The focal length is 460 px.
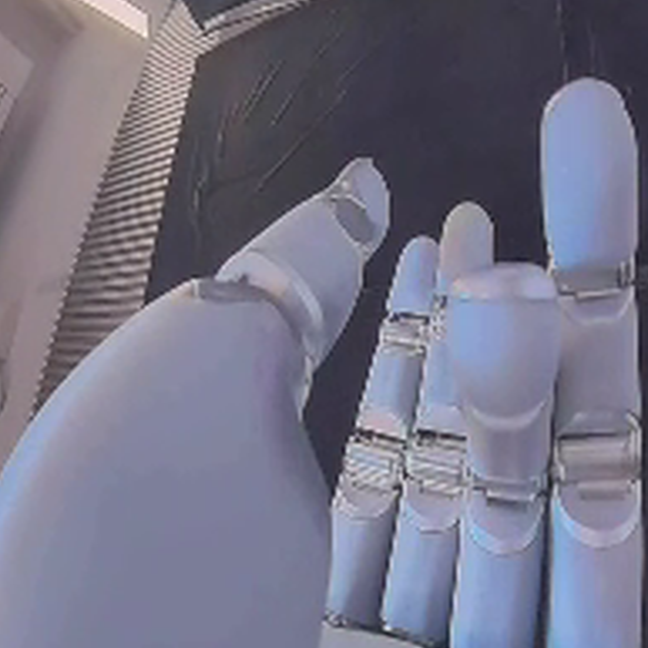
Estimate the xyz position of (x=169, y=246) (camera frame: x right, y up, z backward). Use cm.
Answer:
(-39.9, 16.5, -114.0)

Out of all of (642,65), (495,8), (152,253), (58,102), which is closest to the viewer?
(642,65)

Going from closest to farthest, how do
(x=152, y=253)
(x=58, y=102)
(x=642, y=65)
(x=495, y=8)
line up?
(x=642, y=65) → (x=495, y=8) → (x=152, y=253) → (x=58, y=102)

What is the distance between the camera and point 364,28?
3.556 feet

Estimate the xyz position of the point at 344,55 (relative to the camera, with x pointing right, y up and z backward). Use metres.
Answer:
(0.055, 0.542, -1.084)

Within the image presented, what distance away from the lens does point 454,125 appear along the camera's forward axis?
88.9 centimetres

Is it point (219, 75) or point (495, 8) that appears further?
point (219, 75)

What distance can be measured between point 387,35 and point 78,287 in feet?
3.496

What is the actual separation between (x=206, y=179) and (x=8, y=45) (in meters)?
1.295

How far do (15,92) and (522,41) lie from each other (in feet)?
6.285

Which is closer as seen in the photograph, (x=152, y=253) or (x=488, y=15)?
(x=488, y=15)

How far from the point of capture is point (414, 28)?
1017 millimetres

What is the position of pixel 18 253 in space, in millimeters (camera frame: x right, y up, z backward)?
(-1192, 240, -1540)

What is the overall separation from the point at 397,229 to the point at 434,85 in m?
0.302

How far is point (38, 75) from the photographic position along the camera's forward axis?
173.3 centimetres

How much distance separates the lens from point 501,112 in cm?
85.6

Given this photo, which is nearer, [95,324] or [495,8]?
[495,8]

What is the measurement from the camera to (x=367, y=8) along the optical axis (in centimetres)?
110.8

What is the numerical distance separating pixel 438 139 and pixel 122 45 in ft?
5.005

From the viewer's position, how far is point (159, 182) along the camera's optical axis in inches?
49.29

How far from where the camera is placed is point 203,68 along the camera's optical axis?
1.347 metres

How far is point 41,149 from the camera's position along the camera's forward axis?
169.5 centimetres

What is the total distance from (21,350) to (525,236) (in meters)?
1.576
